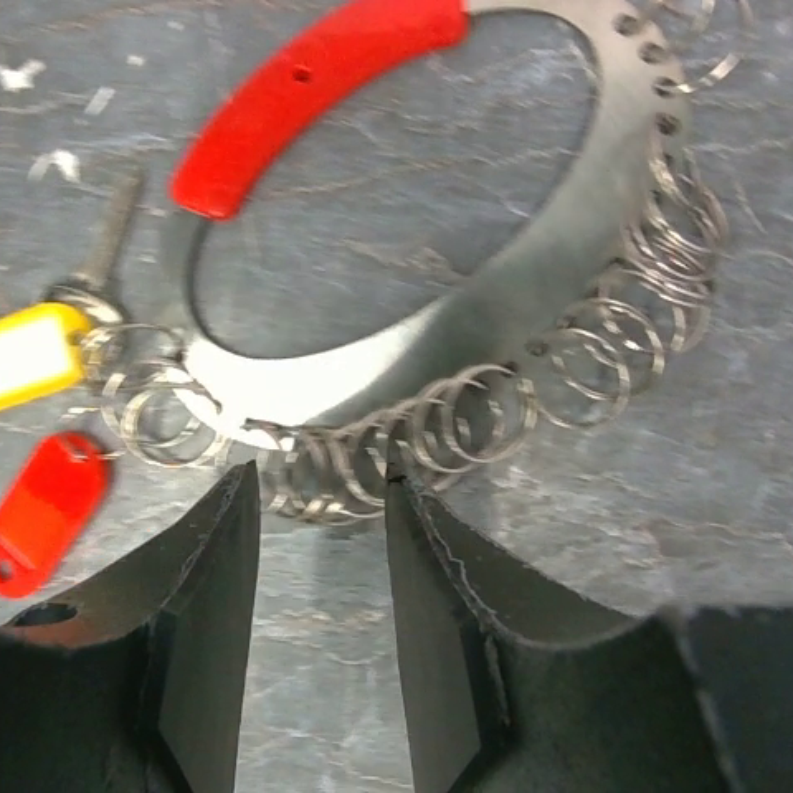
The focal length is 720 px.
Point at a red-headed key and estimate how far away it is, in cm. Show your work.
Position in the image: (56, 494)
Edge pixels: (8, 492), (76, 536)
Span in the image = √((76 - 8)² + (536 - 492)²) = 81 px
Real span ≈ 2.1 cm
Distance from the camera = focal length · real span / span in the image = 720 · 2.1 / 81 = 18.7 cm
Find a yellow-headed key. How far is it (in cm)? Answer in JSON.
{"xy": [9, 362], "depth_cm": 17.9}
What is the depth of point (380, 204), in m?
0.17
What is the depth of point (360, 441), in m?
0.17
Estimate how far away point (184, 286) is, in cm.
17.6
